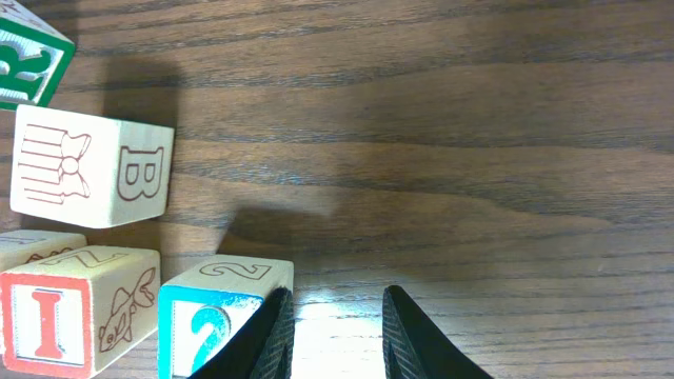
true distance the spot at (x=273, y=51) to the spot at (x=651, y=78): 11.0cm.
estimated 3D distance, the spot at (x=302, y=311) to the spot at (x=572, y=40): 11.6cm.
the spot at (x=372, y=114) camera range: 10.7cm.
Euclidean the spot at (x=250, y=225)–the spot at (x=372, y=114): 5.4cm.
